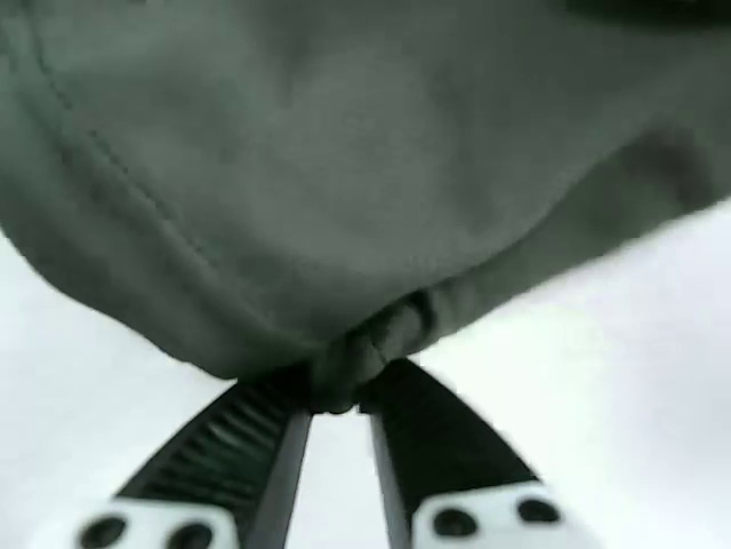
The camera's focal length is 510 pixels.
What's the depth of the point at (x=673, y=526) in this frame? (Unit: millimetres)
It's about 166 mm away.
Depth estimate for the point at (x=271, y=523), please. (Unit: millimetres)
It's 86 mm away.
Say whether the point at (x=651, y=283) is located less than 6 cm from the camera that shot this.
no
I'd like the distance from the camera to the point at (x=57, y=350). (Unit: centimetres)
It's about 15.0 cm away.
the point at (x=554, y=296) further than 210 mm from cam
no
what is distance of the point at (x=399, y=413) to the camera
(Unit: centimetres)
Looks like 10.3 cm.
